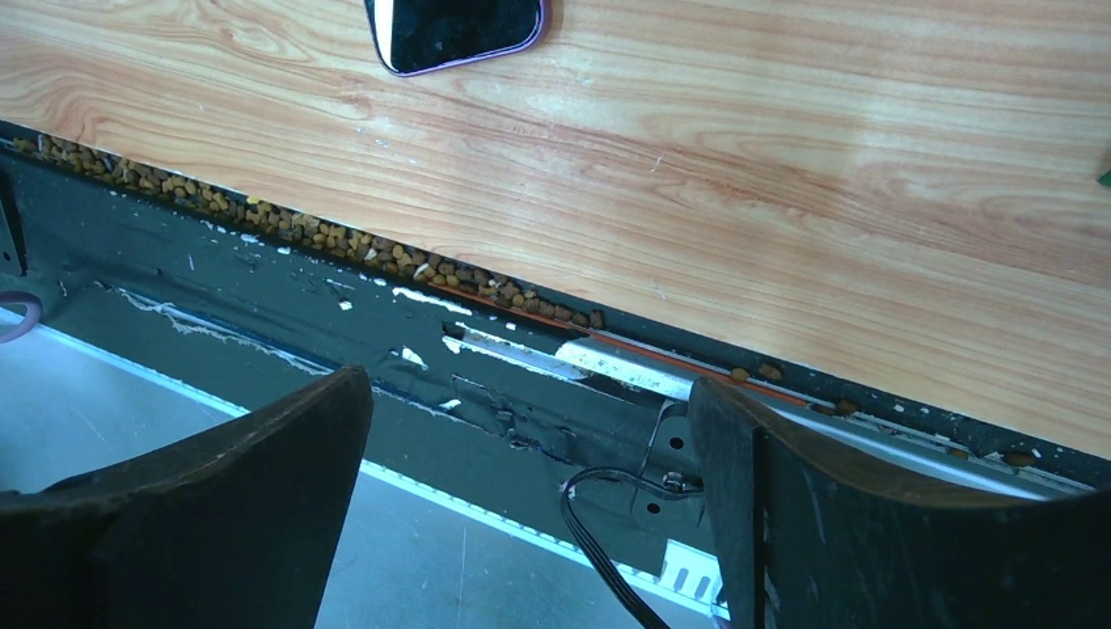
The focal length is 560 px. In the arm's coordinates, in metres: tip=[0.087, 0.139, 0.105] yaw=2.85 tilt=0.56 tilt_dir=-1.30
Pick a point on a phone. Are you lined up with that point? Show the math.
Phone: pixel (434, 33)
Where the gripper would land: (611, 267)
Gap right in the image ≈ -0.066 m
Gap up in the image ≈ 0.089 m
Image right, in the arm's axes = (cos(yaw), sin(yaw)) = (cos(2.85), sin(2.85)) = (-0.958, 0.287)
Image up, in the arm's axes = (-sin(yaw), cos(yaw)) = (-0.287, -0.958)
Move = gap right * image right + gap up * image up = -0.066 * (-0.958, 0.287) + 0.089 * (-0.287, -0.958) = (0.038, -0.104) m
Target = tip + move = (0.087, 0.139) + (0.038, -0.104) = (0.125, 0.035) m
Distance to move = sqrt(0.038^2 + (-0.104)^2) = 0.111 m
Lined up (within 0.02 m)? 0.111 >= 0.02, so no
